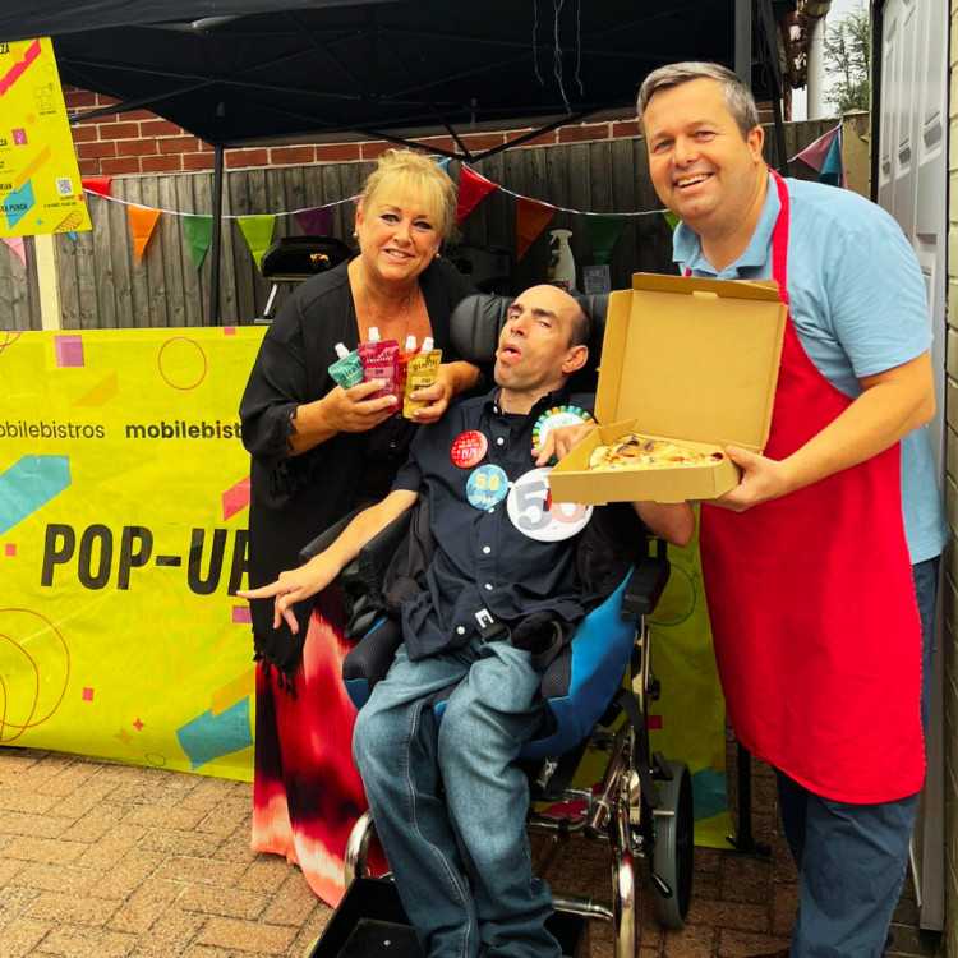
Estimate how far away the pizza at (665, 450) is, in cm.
190.0
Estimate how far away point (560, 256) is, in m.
6.234
